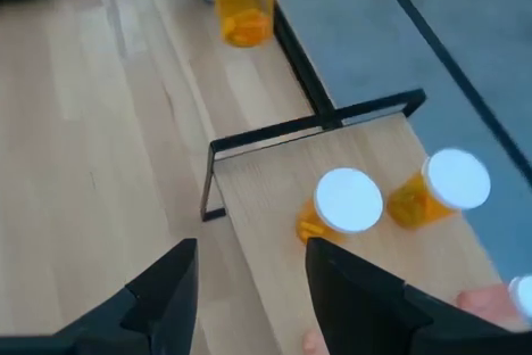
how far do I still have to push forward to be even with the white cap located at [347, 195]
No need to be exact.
The white cap located at [347, 195] lies ahead of the gripper tips, along the gripper axis, by 14 centimeters.
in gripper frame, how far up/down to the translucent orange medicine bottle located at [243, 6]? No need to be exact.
In the gripper's frame, the vertical correction needed to align with the translucent orange medicine bottle located at [243, 6] is 9 centimeters up.
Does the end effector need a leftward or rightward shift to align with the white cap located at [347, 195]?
To bring the tool in line with the white cap located at [347, 195], nudge it right.
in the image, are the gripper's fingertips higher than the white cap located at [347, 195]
No.
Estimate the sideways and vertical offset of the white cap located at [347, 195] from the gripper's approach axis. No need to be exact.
The sideways and vertical offset from the gripper's axis to the white cap located at [347, 195] is 7 centimeters right and 3 centimeters down.
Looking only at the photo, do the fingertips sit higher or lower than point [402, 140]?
In the photo, the fingertips appear lower than point [402, 140].
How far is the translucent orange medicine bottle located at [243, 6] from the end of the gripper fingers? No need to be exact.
Distance from the fingertips to the translucent orange medicine bottle located at [243, 6]: 20 centimeters.
